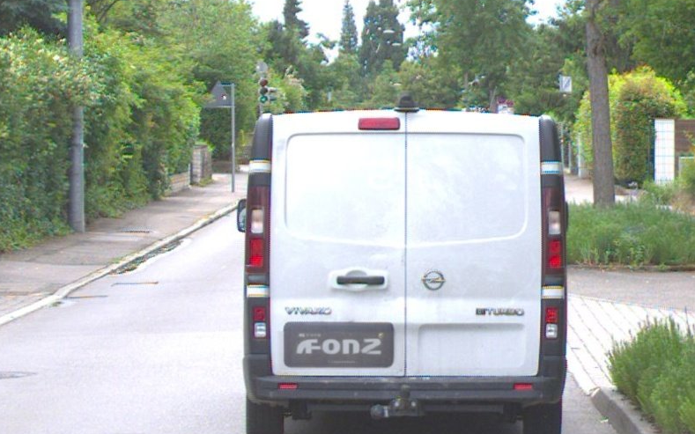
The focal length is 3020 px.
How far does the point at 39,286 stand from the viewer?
37.3 m

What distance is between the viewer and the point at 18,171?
148ft

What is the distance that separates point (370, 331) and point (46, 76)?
29093 millimetres

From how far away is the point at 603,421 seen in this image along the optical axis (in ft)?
63.2

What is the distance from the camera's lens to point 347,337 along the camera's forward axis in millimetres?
16368

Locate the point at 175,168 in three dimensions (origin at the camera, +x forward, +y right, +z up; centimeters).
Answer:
(7131, -403, 113)

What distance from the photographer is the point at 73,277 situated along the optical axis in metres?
39.2

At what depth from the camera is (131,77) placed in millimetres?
54671

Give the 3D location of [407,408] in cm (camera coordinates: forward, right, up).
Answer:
(1627, 32, -102)

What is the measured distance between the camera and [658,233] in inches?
1538

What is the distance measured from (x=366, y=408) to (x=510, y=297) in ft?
3.22

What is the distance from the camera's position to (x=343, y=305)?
16375 millimetres

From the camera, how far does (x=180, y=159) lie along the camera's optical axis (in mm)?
71321

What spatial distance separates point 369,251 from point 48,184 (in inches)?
1286

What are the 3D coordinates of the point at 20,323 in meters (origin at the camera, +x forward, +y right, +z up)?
(30.55, -3.29, -1.07)
